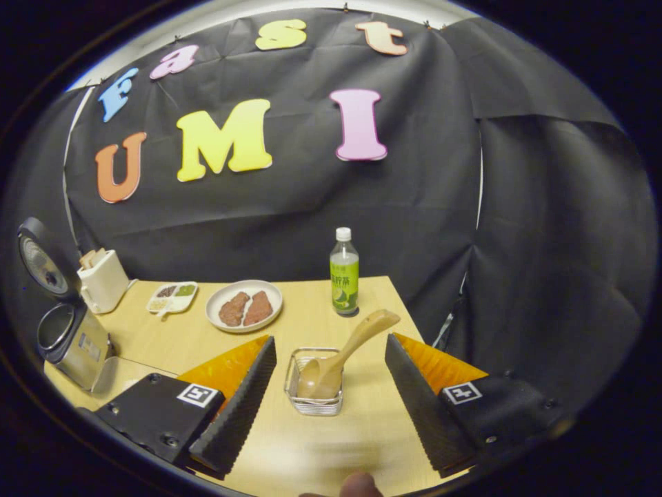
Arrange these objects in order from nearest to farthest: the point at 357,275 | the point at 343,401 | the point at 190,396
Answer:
the point at 190,396 → the point at 343,401 → the point at 357,275

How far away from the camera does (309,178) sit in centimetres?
69.8

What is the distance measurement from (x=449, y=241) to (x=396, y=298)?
1.325 ft

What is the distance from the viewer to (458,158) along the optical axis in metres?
0.66

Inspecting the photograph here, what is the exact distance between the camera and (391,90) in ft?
1.91

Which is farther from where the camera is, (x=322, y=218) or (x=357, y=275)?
(x=322, y=218)

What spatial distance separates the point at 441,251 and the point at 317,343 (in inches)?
24.52

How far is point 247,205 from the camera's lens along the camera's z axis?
0.70 m

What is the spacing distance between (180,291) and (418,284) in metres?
0.87

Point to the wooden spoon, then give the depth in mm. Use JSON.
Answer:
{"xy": [340, 357], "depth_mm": 250}

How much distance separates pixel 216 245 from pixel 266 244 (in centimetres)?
19.1

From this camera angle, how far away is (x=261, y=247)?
2.485 feet

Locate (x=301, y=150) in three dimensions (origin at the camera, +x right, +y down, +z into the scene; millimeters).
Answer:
(-97, -369, 663)

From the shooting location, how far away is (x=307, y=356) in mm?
288

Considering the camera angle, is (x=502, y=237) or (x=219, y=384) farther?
(x=502, y=237)

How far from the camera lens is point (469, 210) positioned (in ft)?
2.39

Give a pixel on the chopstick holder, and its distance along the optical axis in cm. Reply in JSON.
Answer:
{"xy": [314, 392], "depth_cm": 24.2}

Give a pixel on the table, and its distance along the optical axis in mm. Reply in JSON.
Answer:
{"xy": [181, 337], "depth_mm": 396}

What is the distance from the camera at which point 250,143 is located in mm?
637

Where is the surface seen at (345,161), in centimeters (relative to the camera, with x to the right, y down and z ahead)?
(5.0, -32.7, 68.7)
